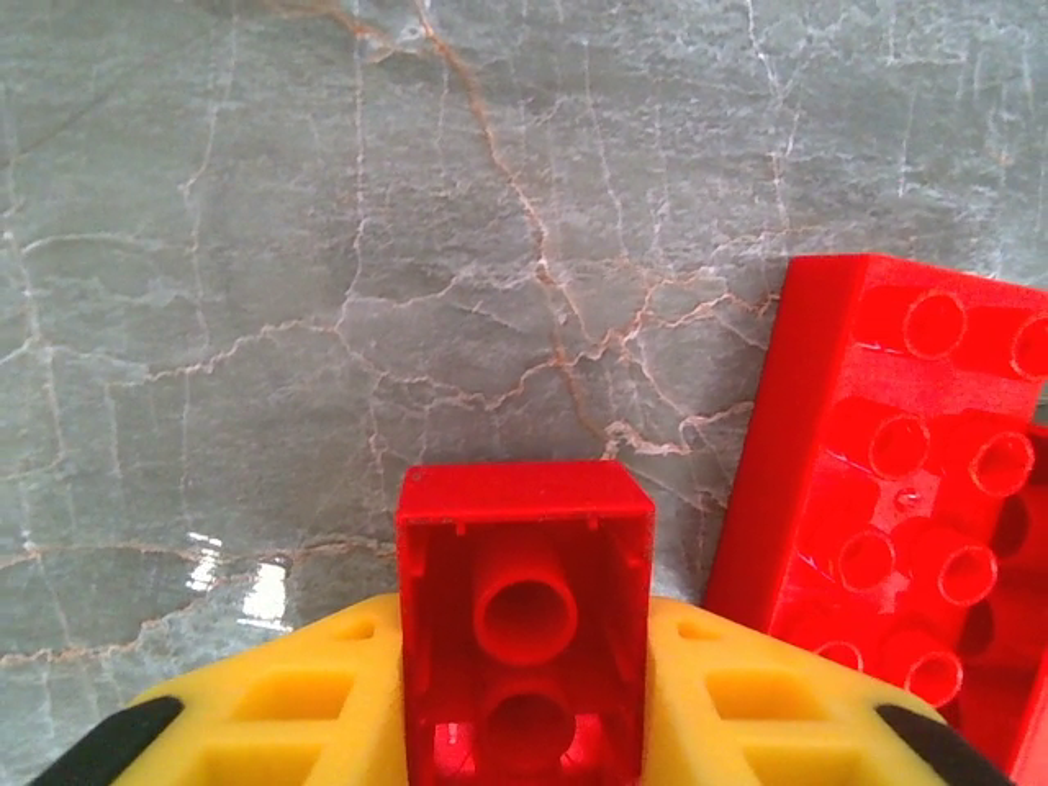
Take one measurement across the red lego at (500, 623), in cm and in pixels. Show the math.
Actual span ≈ 3.0 cm
Edge pixels: (404, 624), (646, 622)
Span in pixels = √((646 - 404)² + (624 - 622)²) = 242 px
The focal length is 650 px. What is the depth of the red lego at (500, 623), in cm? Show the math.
Depth = focal length × actual span / span in pixels = 650 × 3.0 / 242 = 8.1 cm
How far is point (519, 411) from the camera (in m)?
0.100
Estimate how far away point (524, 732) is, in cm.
7.6
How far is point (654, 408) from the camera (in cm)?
10.2
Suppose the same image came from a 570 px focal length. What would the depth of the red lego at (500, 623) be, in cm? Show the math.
Depth = focal length × actual span / span in pixels = 570 × 3.0 / 242 = 7.1 cm
